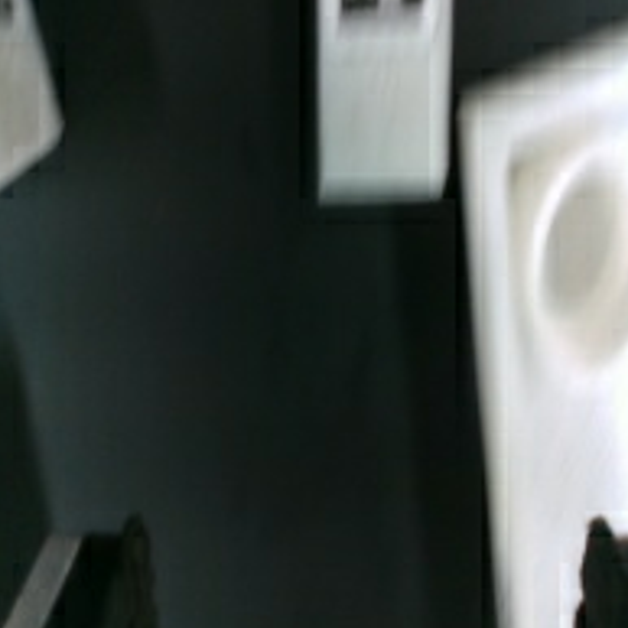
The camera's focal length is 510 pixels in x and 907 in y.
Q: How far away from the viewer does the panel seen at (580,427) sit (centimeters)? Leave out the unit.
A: 15.7
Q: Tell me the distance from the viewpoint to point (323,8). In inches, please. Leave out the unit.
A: 4.8
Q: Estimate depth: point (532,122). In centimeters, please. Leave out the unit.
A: 14.5
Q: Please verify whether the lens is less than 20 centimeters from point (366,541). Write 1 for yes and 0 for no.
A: 1
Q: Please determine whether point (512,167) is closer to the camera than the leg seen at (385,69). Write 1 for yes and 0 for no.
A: 0
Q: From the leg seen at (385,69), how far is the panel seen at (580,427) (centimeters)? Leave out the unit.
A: 9.1
